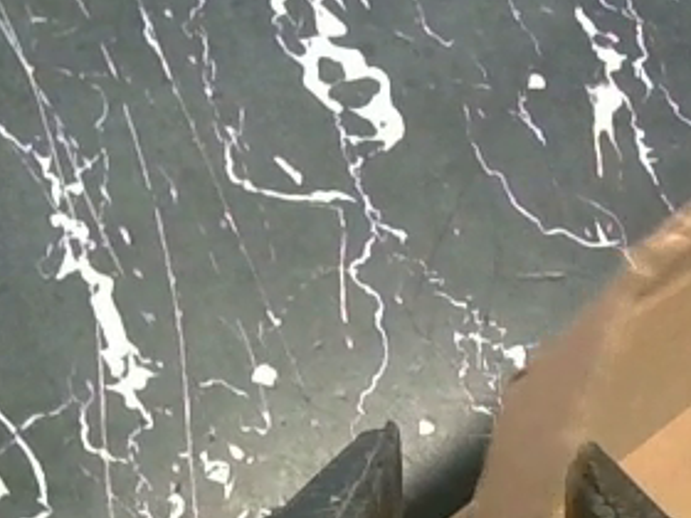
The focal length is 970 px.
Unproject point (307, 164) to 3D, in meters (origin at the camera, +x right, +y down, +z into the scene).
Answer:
(-0.011, -0.029, 0.306)

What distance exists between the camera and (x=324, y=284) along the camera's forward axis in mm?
293

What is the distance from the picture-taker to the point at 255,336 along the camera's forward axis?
0.935ft

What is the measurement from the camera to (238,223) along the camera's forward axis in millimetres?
296

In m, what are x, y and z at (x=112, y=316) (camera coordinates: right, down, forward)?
(-0.064, 0.017, 0.282)

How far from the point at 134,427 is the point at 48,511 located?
0.100ft

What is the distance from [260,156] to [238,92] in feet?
0.073

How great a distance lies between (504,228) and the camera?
1.009ft

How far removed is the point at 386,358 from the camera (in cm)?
28.8

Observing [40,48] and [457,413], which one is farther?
[40,48]

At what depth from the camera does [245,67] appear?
31.5 cm

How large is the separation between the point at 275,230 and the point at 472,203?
0.206ft

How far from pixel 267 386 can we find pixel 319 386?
1.5 centimetres

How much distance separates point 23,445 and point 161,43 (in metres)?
0.128

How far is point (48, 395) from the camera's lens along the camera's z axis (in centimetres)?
27.2

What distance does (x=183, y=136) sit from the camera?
0.997 feet

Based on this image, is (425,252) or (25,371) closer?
(25,371)

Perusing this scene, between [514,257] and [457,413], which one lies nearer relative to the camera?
[457,413]

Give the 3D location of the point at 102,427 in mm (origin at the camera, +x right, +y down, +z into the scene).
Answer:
(-65, 46, 271)

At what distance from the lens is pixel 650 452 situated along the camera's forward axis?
26.4cm
